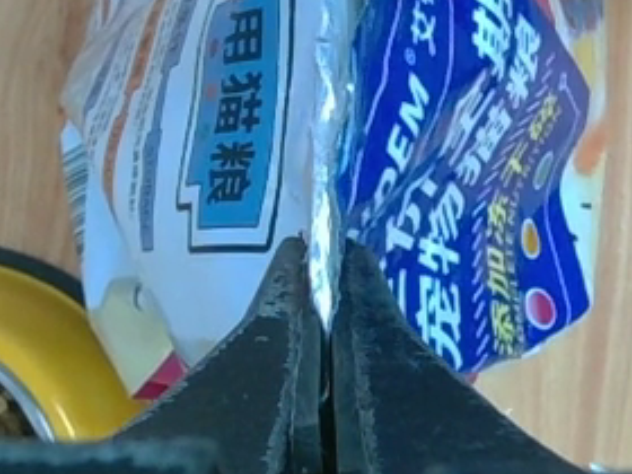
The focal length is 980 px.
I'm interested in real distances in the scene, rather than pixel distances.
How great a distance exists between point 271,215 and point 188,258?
0.029 m

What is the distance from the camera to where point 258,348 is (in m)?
0.101

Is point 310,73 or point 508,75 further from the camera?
point 508,75

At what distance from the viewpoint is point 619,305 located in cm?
41.7

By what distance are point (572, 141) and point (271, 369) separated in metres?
0.204

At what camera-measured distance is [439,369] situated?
0.097 m

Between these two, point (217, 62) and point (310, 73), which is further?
point (217, 62)

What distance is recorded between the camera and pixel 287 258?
13.5 cm

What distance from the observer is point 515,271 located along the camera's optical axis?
0.254 m

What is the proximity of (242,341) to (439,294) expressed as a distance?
11.6 cm

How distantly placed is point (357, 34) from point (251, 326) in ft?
0.214

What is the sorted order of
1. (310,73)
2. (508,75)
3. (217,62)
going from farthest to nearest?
(508,75), (217,62), (310,73)

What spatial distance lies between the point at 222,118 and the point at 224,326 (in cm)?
3.8

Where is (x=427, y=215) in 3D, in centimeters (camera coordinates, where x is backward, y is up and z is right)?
(-20.0, 0.5, 2.3)

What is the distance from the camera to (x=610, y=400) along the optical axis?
41.1 cm

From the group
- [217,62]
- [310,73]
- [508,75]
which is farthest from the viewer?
[508,75]

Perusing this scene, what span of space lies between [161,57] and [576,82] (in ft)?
0.385

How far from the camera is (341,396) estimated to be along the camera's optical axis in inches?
3.56

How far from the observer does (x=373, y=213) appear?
0.554 ft

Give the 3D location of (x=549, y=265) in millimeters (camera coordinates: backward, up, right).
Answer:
(-273, -8, 65)

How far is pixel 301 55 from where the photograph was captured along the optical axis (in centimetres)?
15.6

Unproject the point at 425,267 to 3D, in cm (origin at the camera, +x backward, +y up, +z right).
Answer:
(-20.7, -0.6, 2.3)
